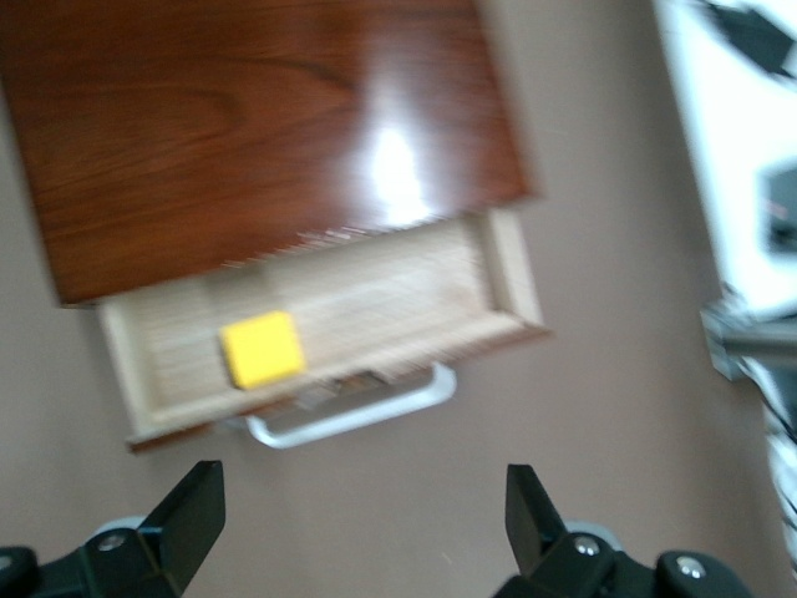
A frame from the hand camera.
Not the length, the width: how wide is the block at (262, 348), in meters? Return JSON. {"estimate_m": 0.060}
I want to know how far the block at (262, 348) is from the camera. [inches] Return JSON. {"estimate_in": 15.4}
